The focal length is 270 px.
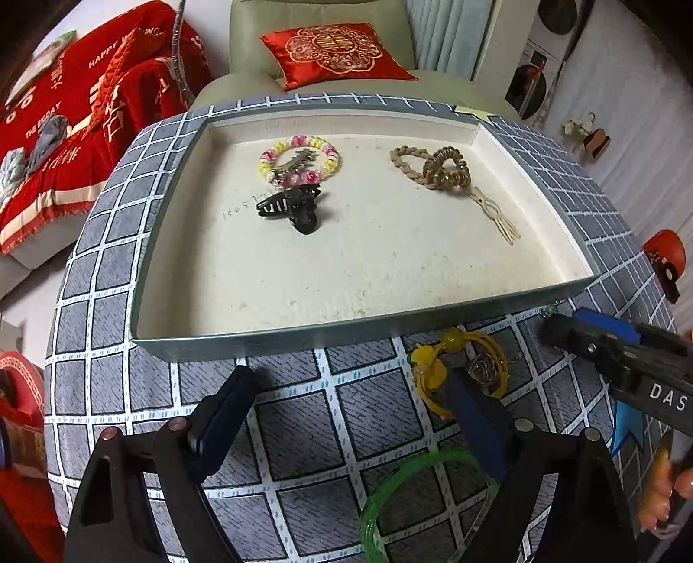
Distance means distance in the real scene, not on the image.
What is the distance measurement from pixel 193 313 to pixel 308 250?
0.07 meters

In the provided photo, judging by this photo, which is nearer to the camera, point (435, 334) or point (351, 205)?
point (435, 334)

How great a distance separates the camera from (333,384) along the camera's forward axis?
0.12 metres

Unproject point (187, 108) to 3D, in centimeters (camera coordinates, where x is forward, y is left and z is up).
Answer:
(48.8, 43.6, 50.5)

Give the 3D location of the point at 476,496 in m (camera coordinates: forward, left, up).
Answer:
(0.096, -0.064, -0.101)

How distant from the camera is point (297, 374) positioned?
0.396 feet

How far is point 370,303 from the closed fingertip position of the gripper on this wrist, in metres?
0.03

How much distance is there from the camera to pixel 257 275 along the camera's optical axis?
5.52 inches

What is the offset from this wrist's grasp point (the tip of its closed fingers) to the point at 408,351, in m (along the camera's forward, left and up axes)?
(0.001, -0.030, 0.007)

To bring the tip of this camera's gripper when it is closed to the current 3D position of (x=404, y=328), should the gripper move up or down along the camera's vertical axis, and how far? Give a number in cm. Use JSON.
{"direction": "up", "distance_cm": 2.0}

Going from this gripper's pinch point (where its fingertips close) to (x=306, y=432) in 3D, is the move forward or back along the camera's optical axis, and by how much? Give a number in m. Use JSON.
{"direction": "back", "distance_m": 0.023}

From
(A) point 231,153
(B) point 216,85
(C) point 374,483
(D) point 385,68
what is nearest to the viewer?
(C) point 374,483

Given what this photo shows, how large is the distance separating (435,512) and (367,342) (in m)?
0.10

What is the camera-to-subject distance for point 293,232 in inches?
6.16

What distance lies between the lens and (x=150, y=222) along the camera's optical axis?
158mm

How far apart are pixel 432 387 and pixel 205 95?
718 mm

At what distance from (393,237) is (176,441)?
15.2cm

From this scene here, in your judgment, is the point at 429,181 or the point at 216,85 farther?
the point at 216,85

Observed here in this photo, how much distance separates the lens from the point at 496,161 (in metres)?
0.22

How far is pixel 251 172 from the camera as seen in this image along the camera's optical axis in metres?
0.18

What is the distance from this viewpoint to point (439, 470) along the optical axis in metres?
0.10

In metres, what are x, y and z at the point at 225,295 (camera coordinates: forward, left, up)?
(0.133, 0.067, 0.000)

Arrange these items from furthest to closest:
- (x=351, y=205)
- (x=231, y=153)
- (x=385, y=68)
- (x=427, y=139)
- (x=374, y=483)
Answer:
1. (x=385, y=68)
2. (x=427, y=139)
3. (x=231, y=153)
4. (x=351, y=205)
5. (x=374, y=483)

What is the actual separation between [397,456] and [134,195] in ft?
0.91

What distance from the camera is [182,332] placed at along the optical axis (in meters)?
0.12

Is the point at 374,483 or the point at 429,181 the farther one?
the point at 429,181

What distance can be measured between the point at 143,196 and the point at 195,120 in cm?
16.0
